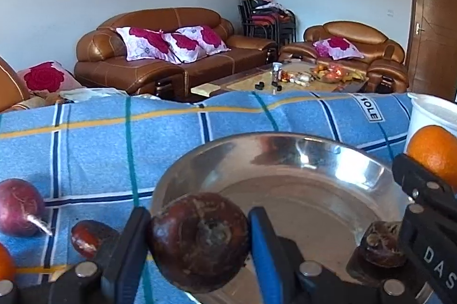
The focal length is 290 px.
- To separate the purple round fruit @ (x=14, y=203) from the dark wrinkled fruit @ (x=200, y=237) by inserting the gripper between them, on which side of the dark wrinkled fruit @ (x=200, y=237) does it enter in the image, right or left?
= left
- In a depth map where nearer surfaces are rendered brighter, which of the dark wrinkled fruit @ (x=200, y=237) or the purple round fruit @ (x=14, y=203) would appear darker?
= the purple round fruit
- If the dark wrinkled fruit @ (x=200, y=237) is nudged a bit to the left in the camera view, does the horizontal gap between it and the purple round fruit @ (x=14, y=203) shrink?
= yes
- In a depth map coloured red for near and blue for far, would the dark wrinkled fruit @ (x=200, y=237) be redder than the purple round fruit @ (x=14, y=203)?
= yes
